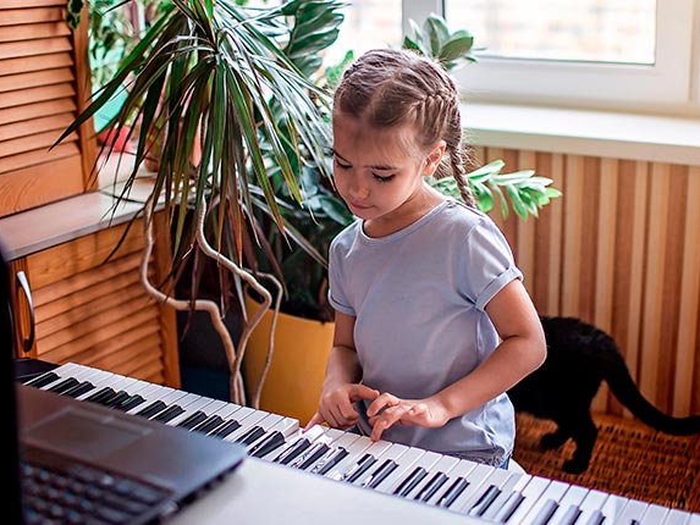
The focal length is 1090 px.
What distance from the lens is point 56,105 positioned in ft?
7.18

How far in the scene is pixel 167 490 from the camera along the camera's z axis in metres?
0.86

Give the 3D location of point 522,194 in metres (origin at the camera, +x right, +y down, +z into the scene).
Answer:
(0.35, -0.14, 2.18)

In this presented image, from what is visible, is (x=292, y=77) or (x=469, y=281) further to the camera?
(x=292, y=77)

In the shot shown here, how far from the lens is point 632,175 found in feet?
7.37

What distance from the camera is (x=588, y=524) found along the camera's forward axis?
107 cm

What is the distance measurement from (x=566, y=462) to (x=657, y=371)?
30 centimetres

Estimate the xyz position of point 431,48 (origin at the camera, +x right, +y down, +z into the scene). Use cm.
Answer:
(17, -45, 226)

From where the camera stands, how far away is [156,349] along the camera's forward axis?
244 cm

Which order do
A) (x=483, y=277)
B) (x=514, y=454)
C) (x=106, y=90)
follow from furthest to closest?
(x=514, y=454), (x=106, y=90), (x=483, y=277)

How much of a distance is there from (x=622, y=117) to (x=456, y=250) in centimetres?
103

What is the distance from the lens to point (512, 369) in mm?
1477

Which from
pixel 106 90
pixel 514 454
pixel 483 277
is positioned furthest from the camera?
pixel 514 454

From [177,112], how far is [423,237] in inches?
22.5

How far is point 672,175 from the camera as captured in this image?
2.20m

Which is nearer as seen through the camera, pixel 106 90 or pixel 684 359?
pixel 106 90

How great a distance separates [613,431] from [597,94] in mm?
777

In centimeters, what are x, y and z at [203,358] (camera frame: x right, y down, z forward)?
(-38, 25, 285)

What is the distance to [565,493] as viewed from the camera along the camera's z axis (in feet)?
3.73

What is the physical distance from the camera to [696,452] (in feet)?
7.21

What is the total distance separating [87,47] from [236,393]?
2.53 ft

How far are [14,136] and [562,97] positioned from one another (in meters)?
1.24

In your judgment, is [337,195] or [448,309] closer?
[448,309]
